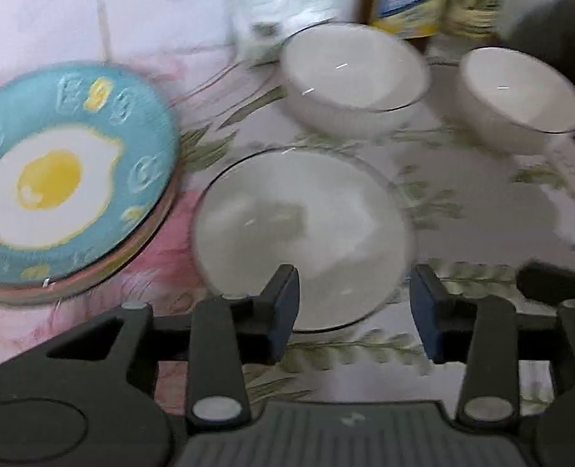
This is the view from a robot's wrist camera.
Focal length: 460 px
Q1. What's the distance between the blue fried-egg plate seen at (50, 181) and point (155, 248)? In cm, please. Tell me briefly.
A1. Best guess: 9.3 cm.

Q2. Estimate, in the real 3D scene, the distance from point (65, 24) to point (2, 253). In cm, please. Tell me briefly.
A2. Just about 24.0 cm.

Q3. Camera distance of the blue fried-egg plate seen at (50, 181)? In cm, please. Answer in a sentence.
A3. The camera is 30.0 cm from the blue fried-egg plate seen at (50, 181).

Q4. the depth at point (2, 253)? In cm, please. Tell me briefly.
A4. 26.1 cm from the camera.

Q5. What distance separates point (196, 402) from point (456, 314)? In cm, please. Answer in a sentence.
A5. I get 6.6 cm.

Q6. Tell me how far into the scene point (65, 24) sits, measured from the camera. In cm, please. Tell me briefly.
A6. Depth: 37.5 cm.

